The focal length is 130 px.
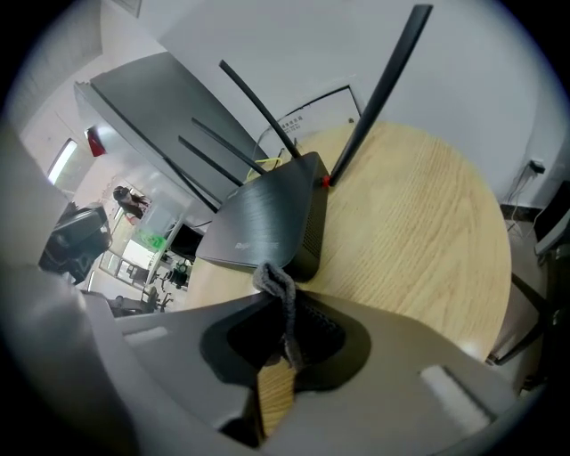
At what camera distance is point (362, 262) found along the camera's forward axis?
10.5 cm

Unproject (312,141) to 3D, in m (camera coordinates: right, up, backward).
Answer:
(0.068, 0.226, -0.324)

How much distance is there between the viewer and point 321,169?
0.540 ft

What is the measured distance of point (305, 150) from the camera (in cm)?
31.4

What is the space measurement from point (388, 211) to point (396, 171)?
61 millimetres

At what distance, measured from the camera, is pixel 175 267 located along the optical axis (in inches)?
27.94

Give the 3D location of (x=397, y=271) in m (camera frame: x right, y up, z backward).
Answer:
(0.086, -0.036, -0.084)

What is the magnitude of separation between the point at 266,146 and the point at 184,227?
1.269m

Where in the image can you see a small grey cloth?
[278, 289]

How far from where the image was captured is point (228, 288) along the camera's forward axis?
193mm

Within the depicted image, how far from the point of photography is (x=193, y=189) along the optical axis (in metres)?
0.264

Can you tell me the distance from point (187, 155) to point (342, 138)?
0.517m

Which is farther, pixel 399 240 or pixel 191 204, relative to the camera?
pixel 191 204

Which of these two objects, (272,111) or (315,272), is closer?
(315,272)

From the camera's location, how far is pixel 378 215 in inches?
4.67

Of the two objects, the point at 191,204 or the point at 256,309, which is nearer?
the point at 256,309

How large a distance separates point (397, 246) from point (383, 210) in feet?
0.132

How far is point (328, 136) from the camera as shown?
290 millimetres
